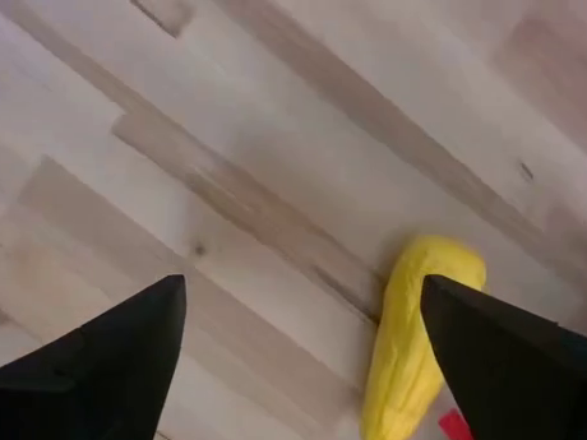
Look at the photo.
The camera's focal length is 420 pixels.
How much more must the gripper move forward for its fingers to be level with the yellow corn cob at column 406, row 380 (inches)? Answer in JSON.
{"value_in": 2.5}
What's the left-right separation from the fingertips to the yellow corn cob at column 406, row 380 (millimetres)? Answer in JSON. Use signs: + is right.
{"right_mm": 52}
